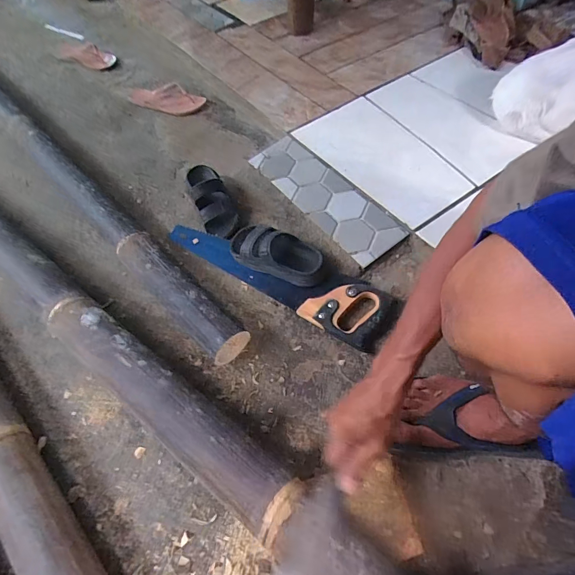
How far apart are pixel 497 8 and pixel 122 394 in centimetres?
126.7

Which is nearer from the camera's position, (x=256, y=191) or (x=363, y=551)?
(x=363, y=551)

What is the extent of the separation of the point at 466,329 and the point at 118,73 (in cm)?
127.9

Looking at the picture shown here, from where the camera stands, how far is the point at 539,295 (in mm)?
172

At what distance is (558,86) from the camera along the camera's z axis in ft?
2.329

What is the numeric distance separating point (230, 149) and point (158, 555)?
2.633ft

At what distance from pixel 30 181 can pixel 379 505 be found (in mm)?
980

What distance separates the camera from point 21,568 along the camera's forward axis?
43.7 cm

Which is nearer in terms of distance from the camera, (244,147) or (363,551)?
(363,551)

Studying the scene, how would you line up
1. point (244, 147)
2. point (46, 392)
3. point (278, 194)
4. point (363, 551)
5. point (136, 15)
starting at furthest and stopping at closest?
point (136, 15), point (244, 147), point (278, 194), point (46, 392), point (363, 551)

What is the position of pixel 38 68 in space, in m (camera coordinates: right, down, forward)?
(-0.767, -0.676, 1.115)

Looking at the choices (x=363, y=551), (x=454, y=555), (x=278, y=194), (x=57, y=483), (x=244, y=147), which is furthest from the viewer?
(x=244, y=147)

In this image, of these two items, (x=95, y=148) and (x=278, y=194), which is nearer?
(x=278, y=194)

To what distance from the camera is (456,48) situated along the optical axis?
3.295ft

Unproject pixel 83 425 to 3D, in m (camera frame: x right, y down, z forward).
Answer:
(-0.326, 0.221, 0.578)

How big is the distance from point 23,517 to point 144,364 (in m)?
0.224

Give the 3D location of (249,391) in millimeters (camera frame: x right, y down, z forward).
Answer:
(-63, 173, 602)

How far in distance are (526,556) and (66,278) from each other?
2.641 feet

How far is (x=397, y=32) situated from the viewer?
1091 mm

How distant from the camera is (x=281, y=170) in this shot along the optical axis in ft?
2.677

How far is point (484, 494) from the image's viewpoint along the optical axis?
50.4cm

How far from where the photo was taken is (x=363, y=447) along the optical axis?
0.417 m

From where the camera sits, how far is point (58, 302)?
56.6cm
